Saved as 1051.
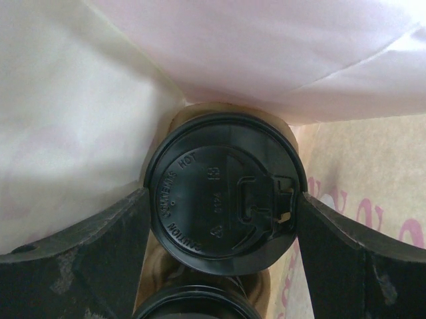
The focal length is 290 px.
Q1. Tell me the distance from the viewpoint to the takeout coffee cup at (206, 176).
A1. around 14.4 centimeters

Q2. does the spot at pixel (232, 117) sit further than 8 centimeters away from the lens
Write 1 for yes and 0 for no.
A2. 1

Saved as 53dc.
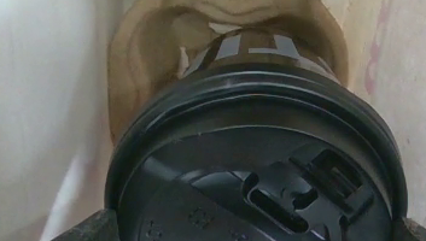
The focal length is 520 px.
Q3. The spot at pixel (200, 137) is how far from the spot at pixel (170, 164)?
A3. around 1.1 centimeters

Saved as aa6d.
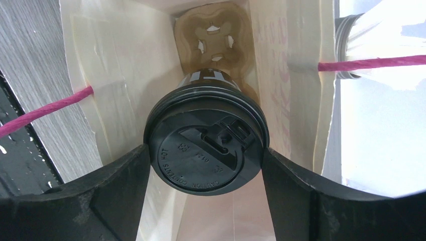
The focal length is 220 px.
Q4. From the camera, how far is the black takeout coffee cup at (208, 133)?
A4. around 13.4 centimeters

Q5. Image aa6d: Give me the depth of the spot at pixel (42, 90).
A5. around 26.8 centimeters

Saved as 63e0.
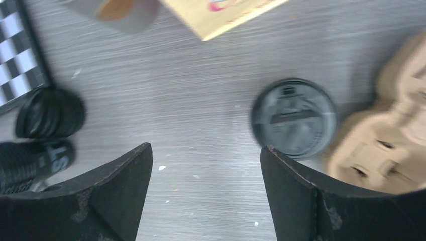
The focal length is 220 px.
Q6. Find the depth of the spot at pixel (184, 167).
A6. around 37.5 centimeters

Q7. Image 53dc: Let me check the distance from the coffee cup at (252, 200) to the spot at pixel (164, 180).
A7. around 2.3 centimeters

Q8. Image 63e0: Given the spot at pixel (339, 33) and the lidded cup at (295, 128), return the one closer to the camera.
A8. the lidded cup at (295, 128)

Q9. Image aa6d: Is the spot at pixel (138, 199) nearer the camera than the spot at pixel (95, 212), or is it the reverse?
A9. the spot at pixel (95, 212)

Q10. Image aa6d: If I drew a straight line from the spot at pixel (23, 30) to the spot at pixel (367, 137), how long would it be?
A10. around 82.6 centimeters

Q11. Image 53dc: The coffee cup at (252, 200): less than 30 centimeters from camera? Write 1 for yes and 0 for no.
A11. 1

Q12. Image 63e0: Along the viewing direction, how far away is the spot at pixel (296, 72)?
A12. around 31.2 centimeters

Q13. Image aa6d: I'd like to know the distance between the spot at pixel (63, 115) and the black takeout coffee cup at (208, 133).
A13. around 24.5 centimeters

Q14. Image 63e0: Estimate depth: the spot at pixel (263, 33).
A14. around 31.7 centimeters

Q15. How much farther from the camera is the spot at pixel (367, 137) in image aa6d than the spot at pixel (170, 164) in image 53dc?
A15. 53.0 centimeters

